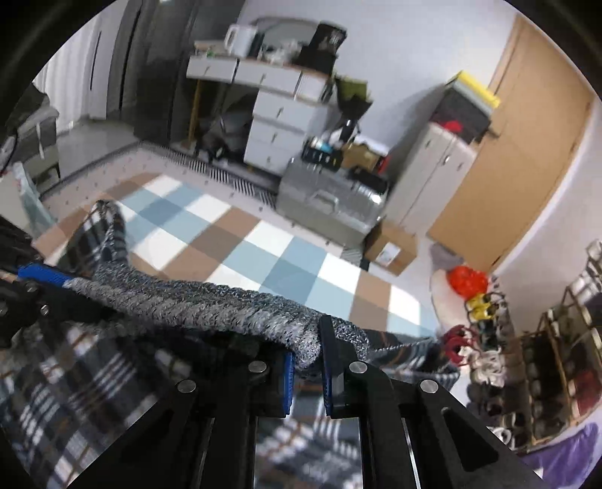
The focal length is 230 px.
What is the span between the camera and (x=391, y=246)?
1072 mm

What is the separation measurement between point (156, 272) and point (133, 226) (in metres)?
0.112

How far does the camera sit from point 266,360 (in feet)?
0.283

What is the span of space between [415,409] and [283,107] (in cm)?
123.9

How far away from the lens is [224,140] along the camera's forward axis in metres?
1.247

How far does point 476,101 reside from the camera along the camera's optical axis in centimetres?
69.3

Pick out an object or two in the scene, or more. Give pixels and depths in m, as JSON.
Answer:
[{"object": "suitcase", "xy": [331, 204], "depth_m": 0.977}, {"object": "black case", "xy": [322, 154], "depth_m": 0.877}]

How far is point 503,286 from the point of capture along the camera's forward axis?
1396mm

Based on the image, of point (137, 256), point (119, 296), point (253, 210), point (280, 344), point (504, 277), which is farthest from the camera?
point (504, 277)

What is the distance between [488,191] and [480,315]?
889mm

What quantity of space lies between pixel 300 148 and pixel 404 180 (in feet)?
1.820

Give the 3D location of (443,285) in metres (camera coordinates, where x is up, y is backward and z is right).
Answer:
(-0.158, -1.252, 0.841)

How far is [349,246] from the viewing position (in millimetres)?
1082

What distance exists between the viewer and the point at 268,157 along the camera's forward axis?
1182 millimetres

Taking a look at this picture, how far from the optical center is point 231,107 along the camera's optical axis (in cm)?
137.8

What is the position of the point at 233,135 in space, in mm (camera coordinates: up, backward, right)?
(770, -1235, -459)

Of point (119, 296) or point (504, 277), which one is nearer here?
point (119, 296)

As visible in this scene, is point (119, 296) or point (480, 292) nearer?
point (119, 296)
